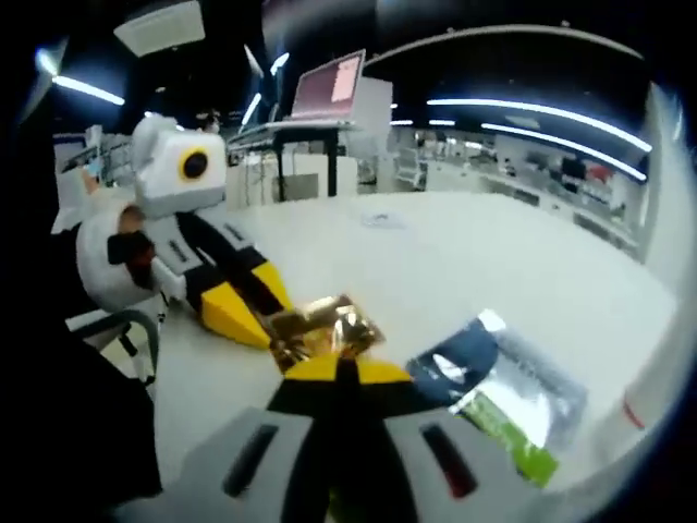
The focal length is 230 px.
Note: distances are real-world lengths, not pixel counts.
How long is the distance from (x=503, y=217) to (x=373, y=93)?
4.73 m

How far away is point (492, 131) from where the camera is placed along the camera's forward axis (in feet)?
12.55

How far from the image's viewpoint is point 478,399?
3.77 inches

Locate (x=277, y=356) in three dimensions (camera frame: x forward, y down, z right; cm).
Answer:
(12.5, 5.9, -4.3)

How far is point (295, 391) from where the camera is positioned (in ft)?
0.25

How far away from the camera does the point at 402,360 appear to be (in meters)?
0.13

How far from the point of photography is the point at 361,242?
0.942ft

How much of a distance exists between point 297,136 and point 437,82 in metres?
4.98

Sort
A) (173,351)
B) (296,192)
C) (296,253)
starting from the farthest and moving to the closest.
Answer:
(296,192)
(296,253)
(173,351)

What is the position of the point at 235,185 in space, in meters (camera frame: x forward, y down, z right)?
(1.533, -0.555, -0.856)

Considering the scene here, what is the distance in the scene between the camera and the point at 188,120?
3477 millimetres

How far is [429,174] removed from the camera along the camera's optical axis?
2.83 meters

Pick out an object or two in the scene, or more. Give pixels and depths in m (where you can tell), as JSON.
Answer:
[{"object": "white tube", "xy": [652, 382]}, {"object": "gold sachet", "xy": [325, 327], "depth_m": 0.144}]

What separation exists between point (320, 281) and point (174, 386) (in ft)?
0.50

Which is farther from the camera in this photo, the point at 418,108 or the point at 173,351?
the point at 418,108

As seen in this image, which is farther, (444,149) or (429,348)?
(444,149)

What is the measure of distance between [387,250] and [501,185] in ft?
9.29

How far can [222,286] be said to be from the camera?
5.00 inches
